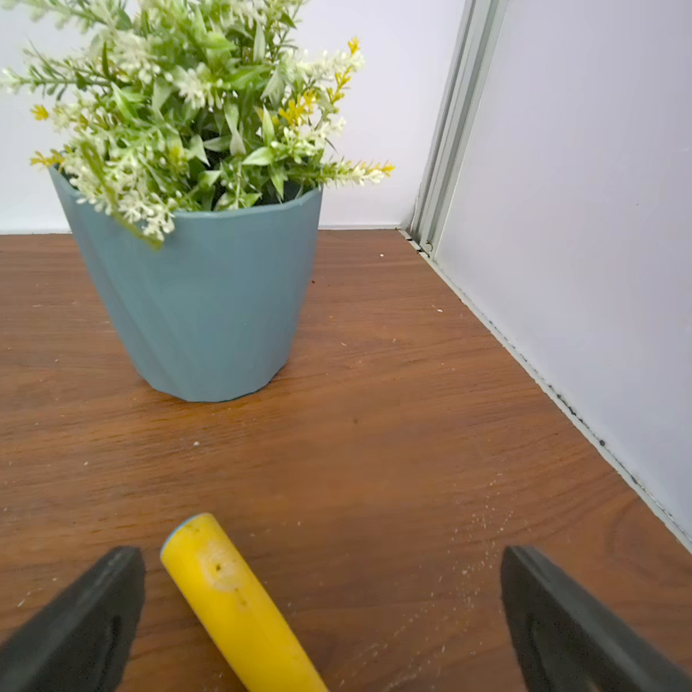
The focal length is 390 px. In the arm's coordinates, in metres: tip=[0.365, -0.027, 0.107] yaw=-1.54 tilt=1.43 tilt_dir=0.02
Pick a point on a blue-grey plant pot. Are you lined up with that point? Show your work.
Blue-grey plant pot: at (203, 312)
Where the gripper would land, going straight down: (291, 676)
Error right in the image ≈ -0.051 m
Error up in the image ≈ 0.118 m
Image right, in the arm's axes = (cos(yaw), sin(yaw)) = (cos(-1.54), sin(-1.54)) = (0.031, -1.000)
Image up, in the arm's axes = (-sin(yaw), cos(yaw)) = (1.000, 0.031)
Move = error right × image right + error up × image up = -0.051 × (0.031, -1.000) + 0.118 × (1.000, 0.031) = (0.116, 0.055) m
New position = tip + move = (0.365, -0.027) + (0.116, 0.055) = (0.481, 0.028) m
Length of the move = √(0.116² + 0.055²) = 0.128 m
Lined up (within 0.02 m)? 0.128 ≥ 0.02, so no
